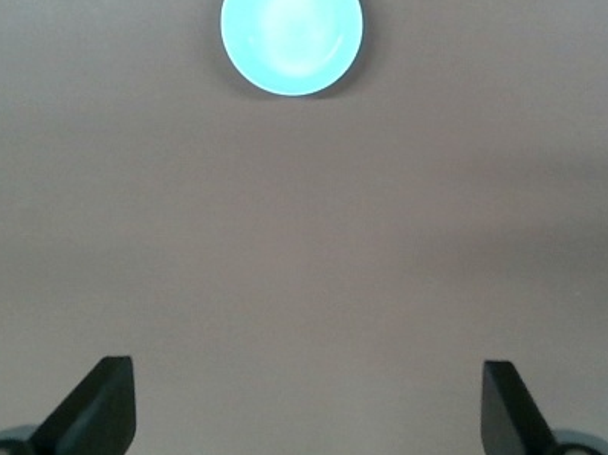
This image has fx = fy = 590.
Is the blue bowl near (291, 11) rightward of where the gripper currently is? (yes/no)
no
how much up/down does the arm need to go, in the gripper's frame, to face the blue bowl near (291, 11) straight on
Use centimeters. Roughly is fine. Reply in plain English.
Go 15 cm up.
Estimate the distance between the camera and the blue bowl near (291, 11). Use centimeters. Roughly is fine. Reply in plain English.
About 54 cm from the camera.
